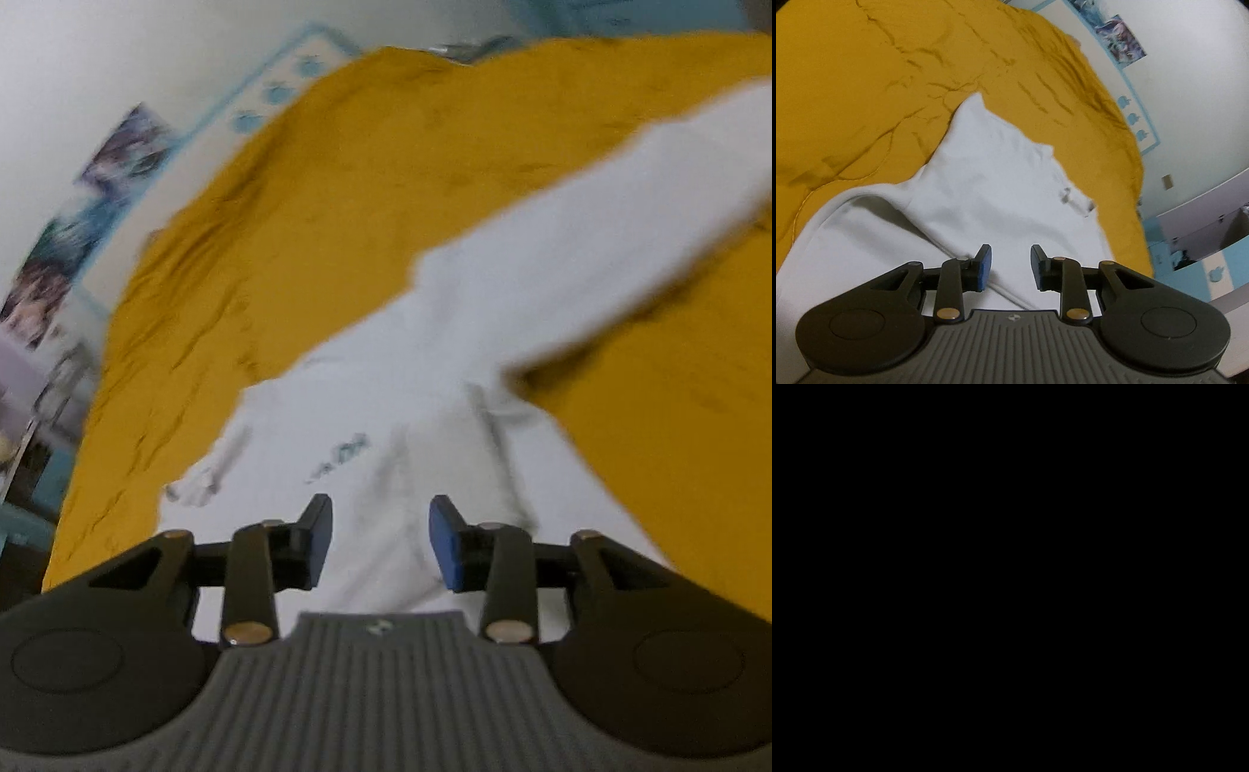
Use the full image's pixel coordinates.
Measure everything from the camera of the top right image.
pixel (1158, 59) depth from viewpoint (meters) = 1.35
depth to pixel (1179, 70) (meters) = 1.31
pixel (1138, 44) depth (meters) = 1.36
